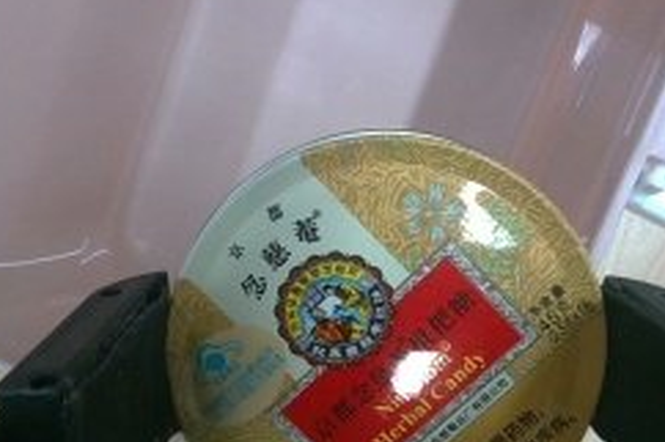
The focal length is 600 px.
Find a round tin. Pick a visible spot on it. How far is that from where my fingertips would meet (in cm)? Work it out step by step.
Where the fingertips would meet: at (377, 333), depth ~ 11.4 cm
Round tin: at (386, 347), depth ~ 8.7 cm
Ahead = object depth - fingertip depth = 8.7 - 11.4 = -2.7 cm
Right of the fingertips ~ -0.1 cm
Down from the fingertips ~ 0.0 cm
Total distance = sqrt(ahead**2 + right**2 + down**2) = sqrt((-2.7)**2 + (-0.1)**2 + 0.0**2) = 2.7 cm
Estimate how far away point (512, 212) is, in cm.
8.4
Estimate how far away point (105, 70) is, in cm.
20.7
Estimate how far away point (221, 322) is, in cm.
8.9
